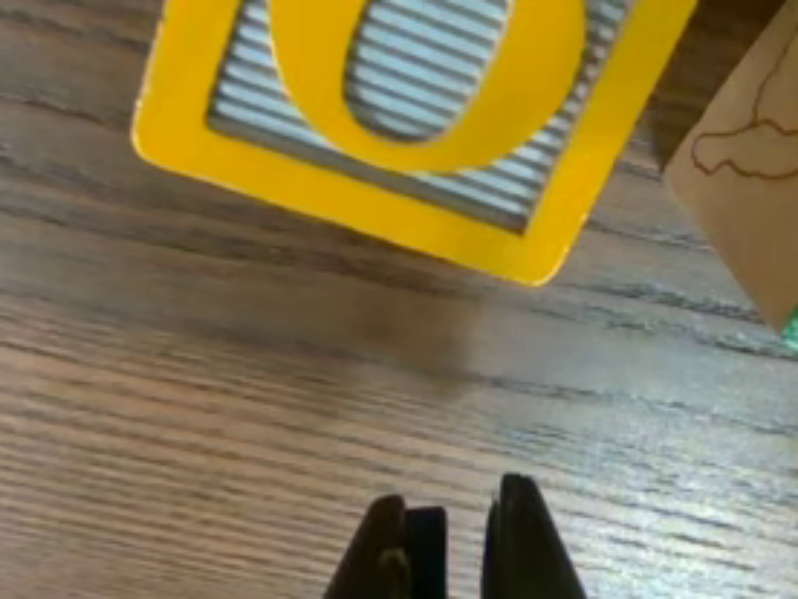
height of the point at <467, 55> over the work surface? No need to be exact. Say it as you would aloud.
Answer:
three centimetres
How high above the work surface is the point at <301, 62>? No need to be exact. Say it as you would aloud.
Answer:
three centimetres
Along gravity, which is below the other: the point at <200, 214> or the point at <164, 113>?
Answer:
the point at <200, 214>
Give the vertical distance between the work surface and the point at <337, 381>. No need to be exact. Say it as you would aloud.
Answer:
zero centimetres
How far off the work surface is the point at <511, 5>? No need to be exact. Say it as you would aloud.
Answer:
three centimetres
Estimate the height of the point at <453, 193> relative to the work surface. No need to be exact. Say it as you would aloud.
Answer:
three centimetres
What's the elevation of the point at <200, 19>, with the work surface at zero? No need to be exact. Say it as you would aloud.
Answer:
three centimetres
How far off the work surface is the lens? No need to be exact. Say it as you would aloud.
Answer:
nine centimetres
